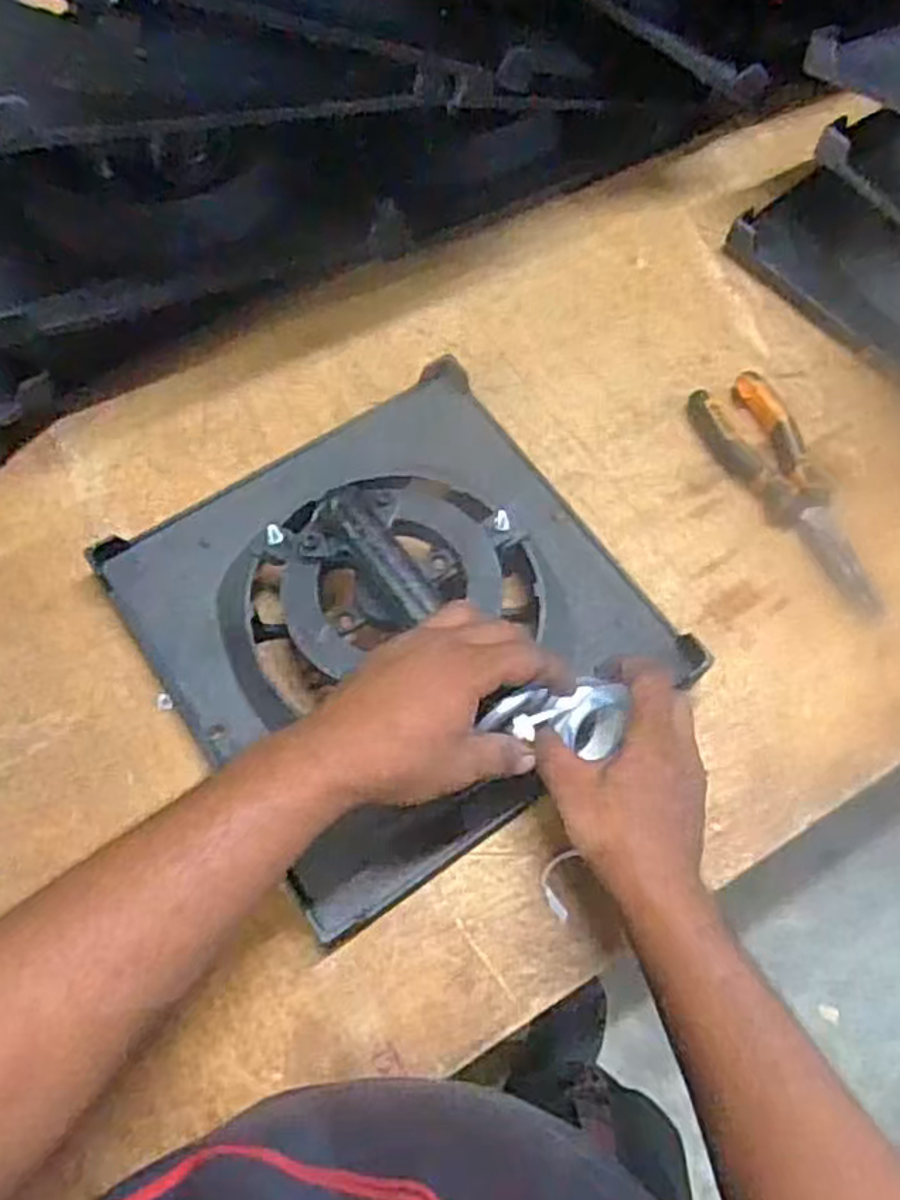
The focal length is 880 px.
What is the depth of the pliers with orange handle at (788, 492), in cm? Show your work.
Endpoints: (735, 380), (879, 611)
Real size ≈ 20.0 cm
Apparent size = √((879 − 735)² + (611 − 380)²) = 272 px
Depth = focal length × real size ÷ apparent size = 880 × 20.0 ÷ 272 = 64.7 cm
